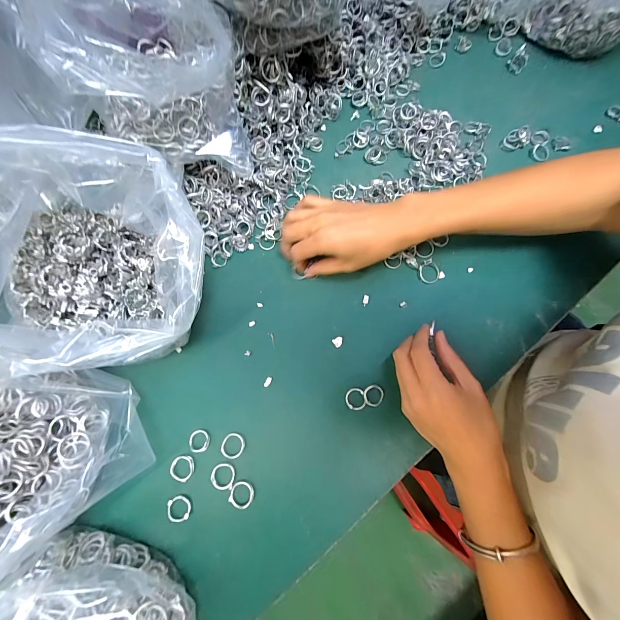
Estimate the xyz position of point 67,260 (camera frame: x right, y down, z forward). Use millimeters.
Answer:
(-217, -44, 254)

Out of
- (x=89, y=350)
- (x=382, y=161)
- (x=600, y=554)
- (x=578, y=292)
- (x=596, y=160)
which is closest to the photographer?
(x=600, y=554)

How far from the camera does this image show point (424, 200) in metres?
0.260

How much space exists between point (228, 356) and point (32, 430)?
171 millimetres

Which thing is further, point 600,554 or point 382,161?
point 382,161

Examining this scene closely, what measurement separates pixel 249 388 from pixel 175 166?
251 mm

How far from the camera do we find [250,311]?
1.066 feet

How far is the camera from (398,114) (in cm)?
38.4

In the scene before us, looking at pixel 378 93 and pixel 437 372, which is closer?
pixel 437 372

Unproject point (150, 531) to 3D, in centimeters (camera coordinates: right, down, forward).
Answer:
(-14.7, 20.3, 27.1)

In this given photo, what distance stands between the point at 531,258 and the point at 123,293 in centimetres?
43.9

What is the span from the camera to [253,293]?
331 millimetres

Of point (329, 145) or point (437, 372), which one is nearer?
point (437, 372)

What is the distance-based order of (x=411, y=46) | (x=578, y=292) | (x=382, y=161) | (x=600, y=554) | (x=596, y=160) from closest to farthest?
(x=600, y=554), (x=596, y=160), (x=578, y=292), (x=382, y=161), (x=411, y=46)

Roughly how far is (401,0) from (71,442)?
65.5 centimetres

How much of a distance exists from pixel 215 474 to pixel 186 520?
45mm

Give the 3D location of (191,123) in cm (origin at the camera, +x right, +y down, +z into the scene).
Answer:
(-11.6, -18.2, 27.5)

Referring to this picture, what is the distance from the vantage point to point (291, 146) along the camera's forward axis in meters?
0.377

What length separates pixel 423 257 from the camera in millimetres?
334

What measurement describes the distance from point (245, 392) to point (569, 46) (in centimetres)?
63.5

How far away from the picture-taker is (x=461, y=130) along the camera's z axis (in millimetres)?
383

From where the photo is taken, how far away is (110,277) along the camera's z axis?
10.72 inches

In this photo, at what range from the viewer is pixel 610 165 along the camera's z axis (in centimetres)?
24.5
